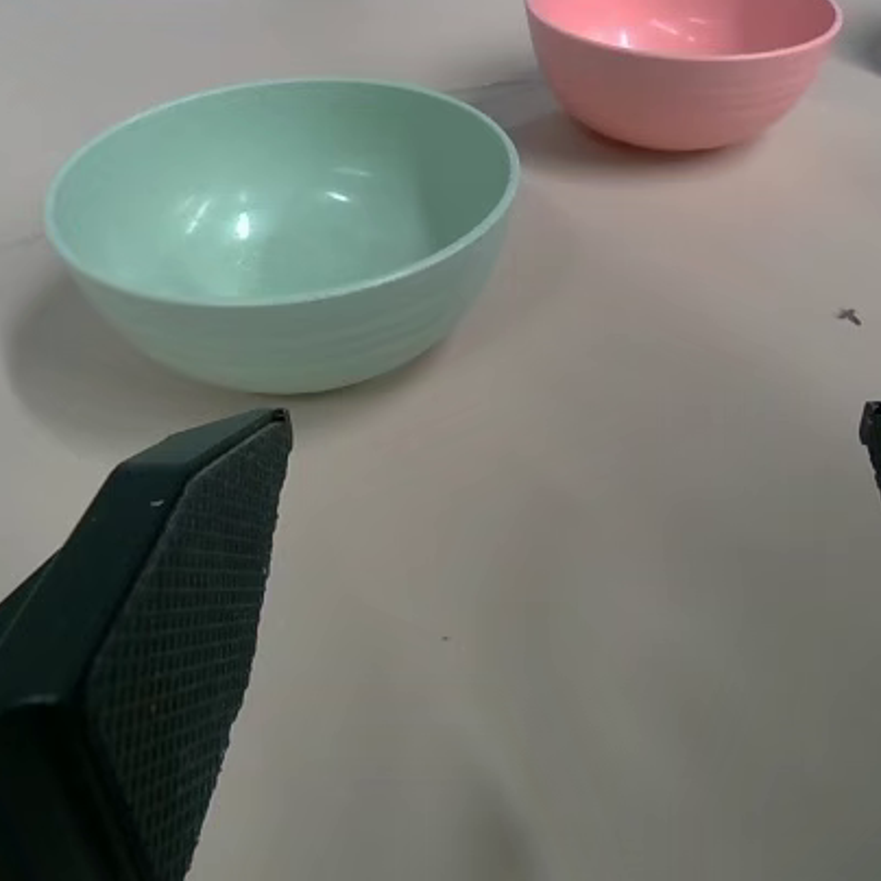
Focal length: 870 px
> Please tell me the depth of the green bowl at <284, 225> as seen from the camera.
0.295 metres
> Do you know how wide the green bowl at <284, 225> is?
0.115 metres
